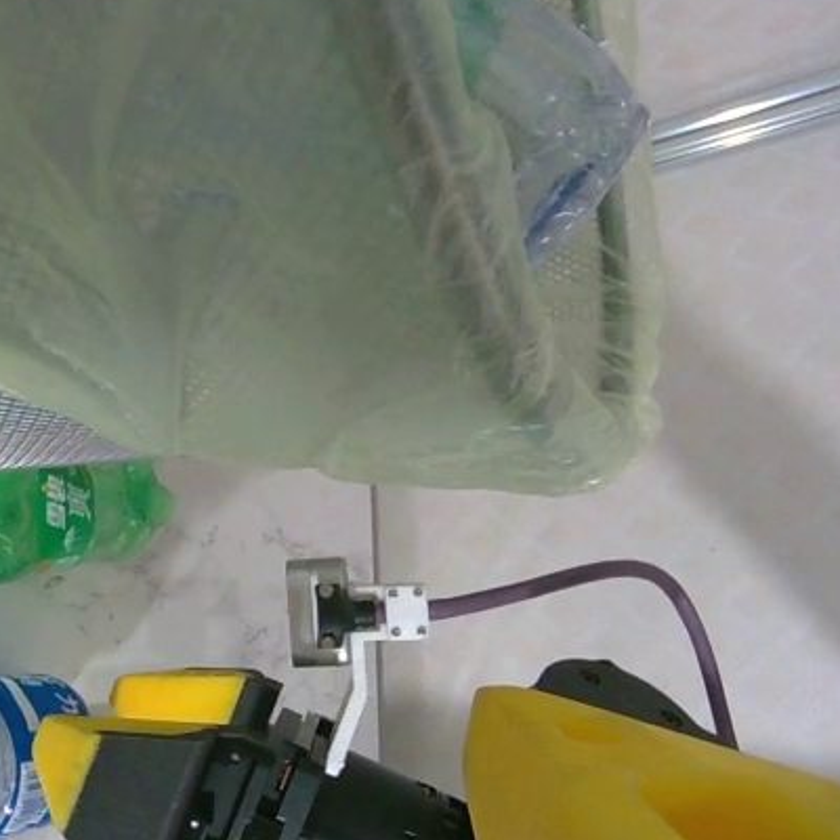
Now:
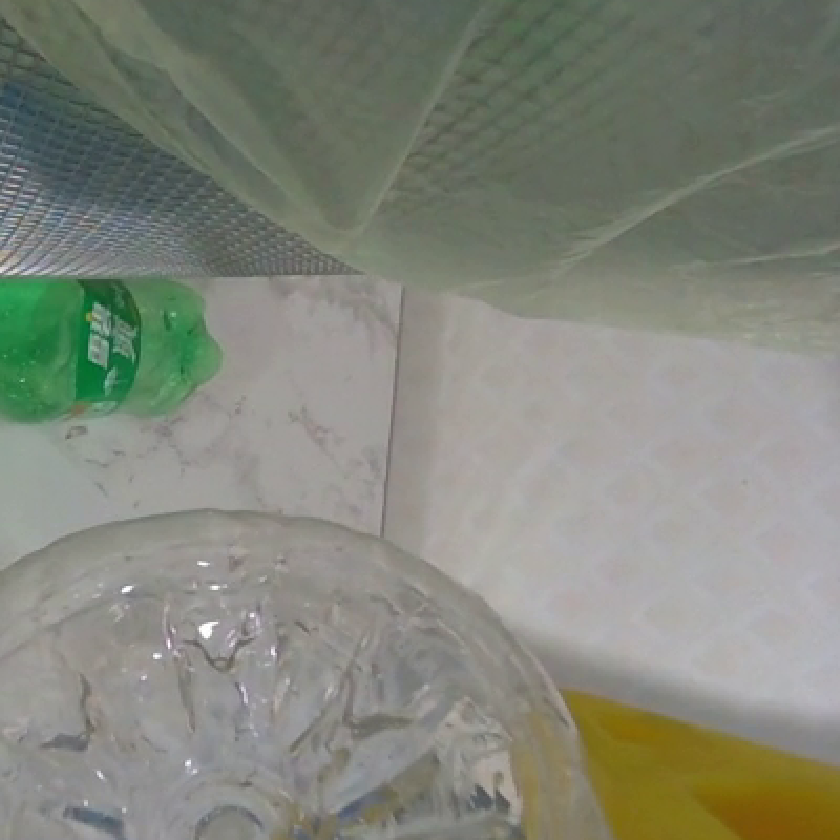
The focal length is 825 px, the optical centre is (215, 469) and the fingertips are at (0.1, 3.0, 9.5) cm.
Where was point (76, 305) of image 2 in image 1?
[32, 482]
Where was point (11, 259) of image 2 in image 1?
out of view
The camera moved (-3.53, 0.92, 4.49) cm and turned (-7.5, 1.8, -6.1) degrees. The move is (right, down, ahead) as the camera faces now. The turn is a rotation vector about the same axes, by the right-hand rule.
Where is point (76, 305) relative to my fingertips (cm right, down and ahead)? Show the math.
In image 1: (32, 482)
Lens distortion: small
With the camera's turn undone = (32, 482) rotated by (7.5, -1.8, 6.1) degrees = (8, 352)
Parallax in x = 8 - 76 = -68 px
Pixels from centre = 8 - 215 = -207 px
Depth = (focal length × move right - pixels from centre × move ahead) / parallax = (825 × (-3.53) - (-207) × 4.49) / (-68) = (-2912.25 - (-929.43)) / (-68) = -1982.82 / (-68) = 29.2 cm
Right of the camera = (x - centre x) × depth / focal length = (76 - 215) × 29.2 / 825 = -4.9 cm
Down from the camera = (y - centre y) × depth / focal length = (305 - 469) × 29.2 / 825 = -5.8 cm
From the fingertips = (right, down, depth) - fingertips = (-4.9, -5.8, 29.2) - (0.1, 3.0, 9.5) = (-5.0, -8.8, 19.7) cm
Between the fingers? no
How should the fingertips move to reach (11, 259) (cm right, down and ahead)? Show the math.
In image 1: out of view, so can't triangulate
Estimated depth ≈ 20.6 cm
Right of the camera = (x - centre x) × depth / focal length = (11 - 215) × 20.6 / 825 = -5.1 cm
Down from the camera = (y - centre y) × depth / focal length = (259 - 469) × 20.6 / 825 = -5.2 cm
From the fingertips = (right, down, depth) - fingertips = (-5.1, -5.2, 20.6) - (0.1, 3.0, 9.5) = (-5.2, -8.2, 11.1) cm
Between the fingers? no
